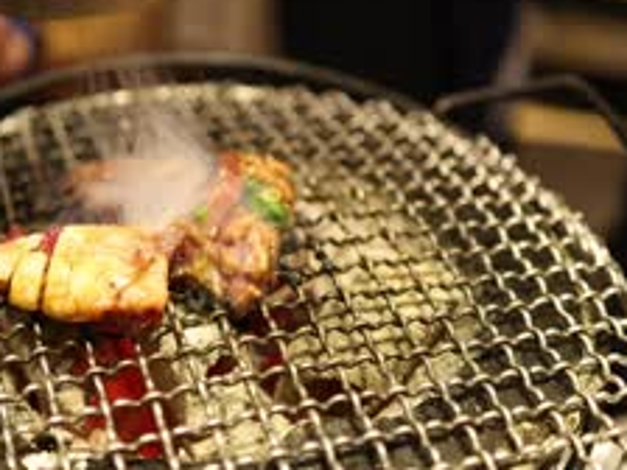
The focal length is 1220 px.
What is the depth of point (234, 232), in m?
0.418
